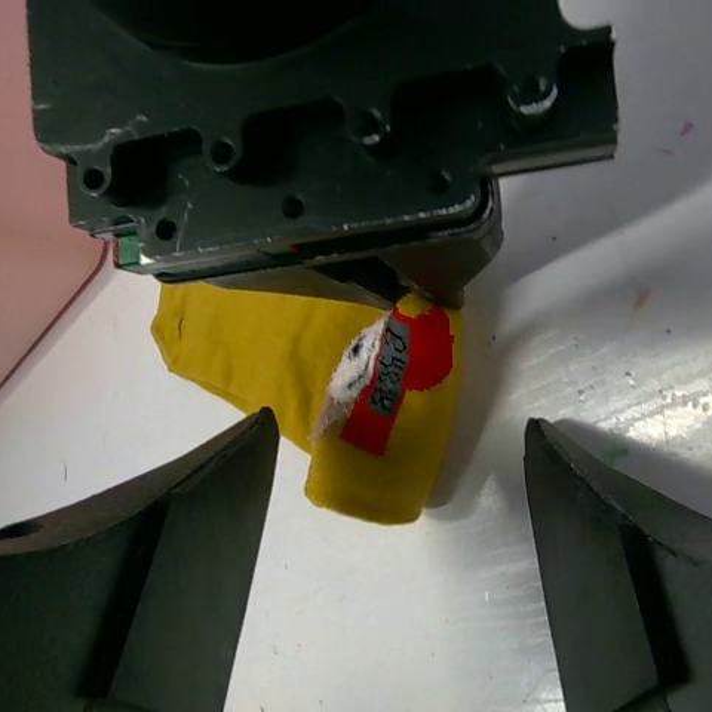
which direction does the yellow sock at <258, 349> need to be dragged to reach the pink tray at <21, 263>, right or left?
left
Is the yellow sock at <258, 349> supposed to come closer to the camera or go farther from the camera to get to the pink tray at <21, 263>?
farther
